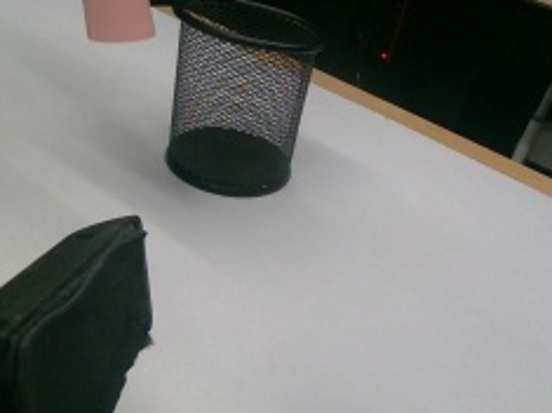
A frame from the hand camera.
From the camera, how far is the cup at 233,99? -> Somewhere near 286 millimeters.
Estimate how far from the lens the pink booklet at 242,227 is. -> I don't see a pink booklet.
